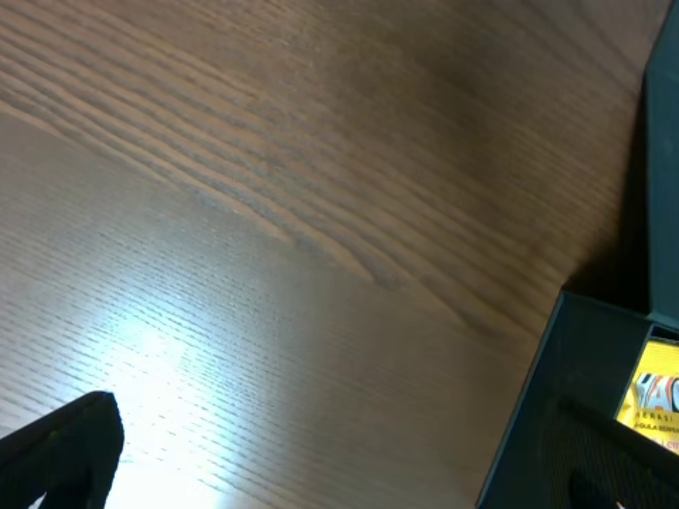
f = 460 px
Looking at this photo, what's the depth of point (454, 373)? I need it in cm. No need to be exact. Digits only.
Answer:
33
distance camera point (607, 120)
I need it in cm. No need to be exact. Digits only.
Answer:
32
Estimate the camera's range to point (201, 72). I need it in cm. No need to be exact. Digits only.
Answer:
28
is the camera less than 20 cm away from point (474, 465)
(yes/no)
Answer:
no
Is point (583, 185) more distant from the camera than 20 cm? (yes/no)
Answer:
yes
